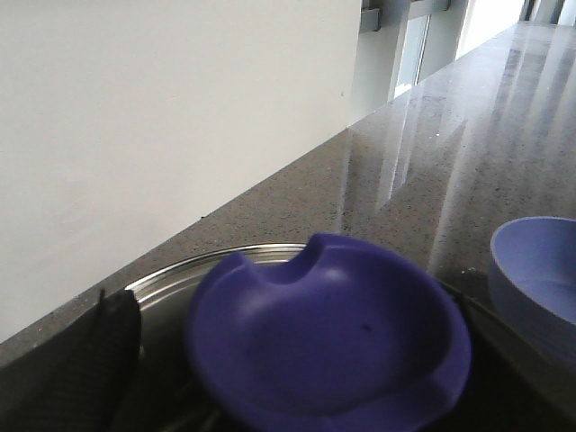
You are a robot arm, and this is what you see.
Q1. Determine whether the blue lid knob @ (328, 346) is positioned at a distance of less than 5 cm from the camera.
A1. no

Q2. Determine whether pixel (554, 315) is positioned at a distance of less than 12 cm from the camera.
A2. no

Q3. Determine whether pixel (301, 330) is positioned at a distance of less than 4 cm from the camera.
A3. no

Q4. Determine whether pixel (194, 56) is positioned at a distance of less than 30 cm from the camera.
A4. no

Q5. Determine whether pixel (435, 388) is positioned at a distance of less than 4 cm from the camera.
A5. no

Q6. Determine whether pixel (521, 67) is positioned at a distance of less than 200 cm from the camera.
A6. yes

